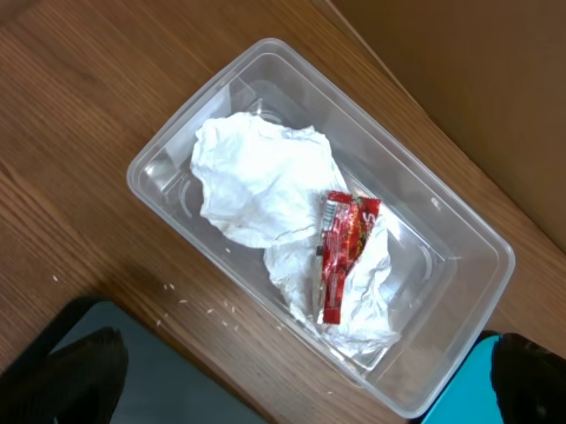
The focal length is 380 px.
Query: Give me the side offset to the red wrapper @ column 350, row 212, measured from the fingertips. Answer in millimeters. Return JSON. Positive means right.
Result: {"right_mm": 41}
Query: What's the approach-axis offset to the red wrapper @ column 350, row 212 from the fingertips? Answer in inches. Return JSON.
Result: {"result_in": 11}
